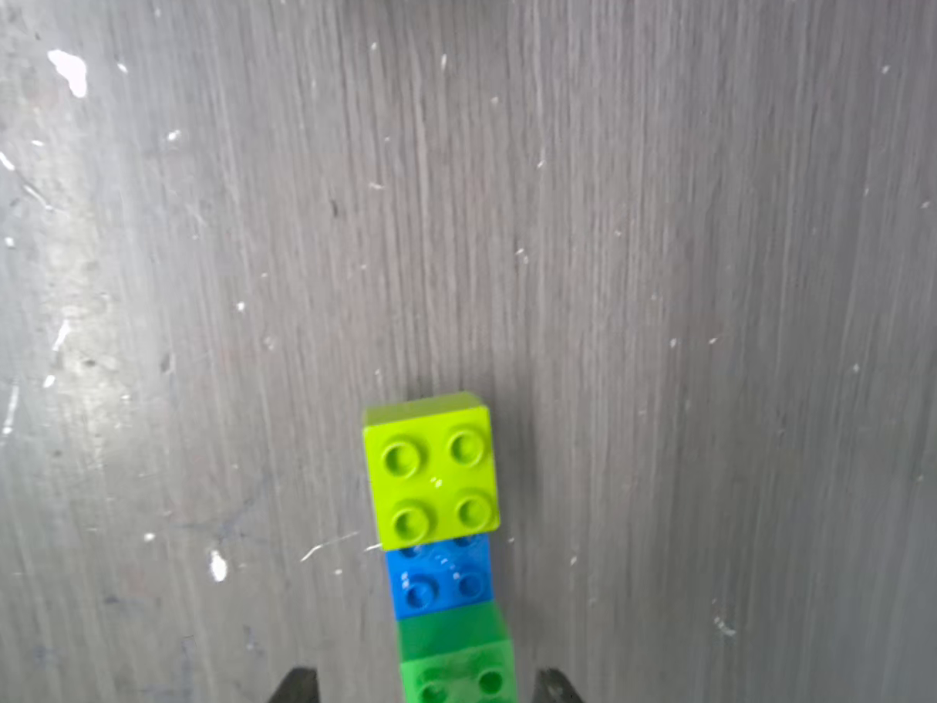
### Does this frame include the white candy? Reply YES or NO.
NO

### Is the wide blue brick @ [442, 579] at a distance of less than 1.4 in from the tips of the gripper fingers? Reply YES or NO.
NO

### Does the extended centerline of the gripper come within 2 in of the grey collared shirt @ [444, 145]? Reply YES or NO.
can't see any grey collared shirt

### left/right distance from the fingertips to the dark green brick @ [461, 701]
right 0.2 in

